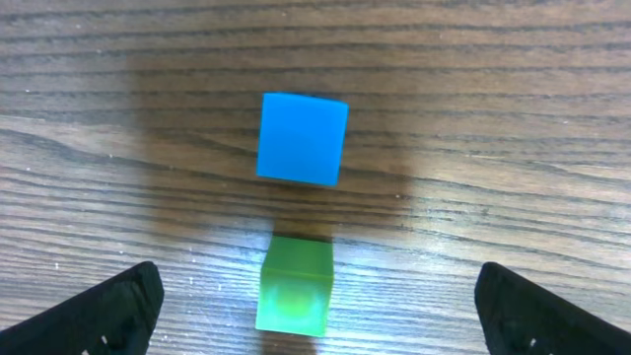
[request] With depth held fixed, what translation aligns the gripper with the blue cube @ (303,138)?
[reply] About 0.4 centimeters left and 3.8 centimeters up.
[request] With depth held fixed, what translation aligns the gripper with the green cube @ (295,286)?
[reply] About 0.7 centimeters left and 1.3 centimeters down.
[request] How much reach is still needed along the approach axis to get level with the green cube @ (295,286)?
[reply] Roughly 0.9 centimeters.
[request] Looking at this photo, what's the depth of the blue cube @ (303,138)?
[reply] I'd estimate 10.1 centimeters.
